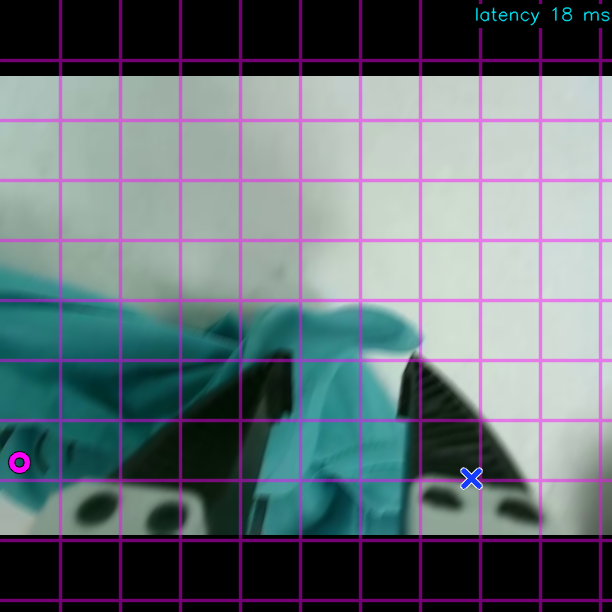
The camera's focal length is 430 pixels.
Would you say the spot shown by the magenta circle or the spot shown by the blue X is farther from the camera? The spot shown by the magenta circle
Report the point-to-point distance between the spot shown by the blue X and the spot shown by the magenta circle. ~0.179 m
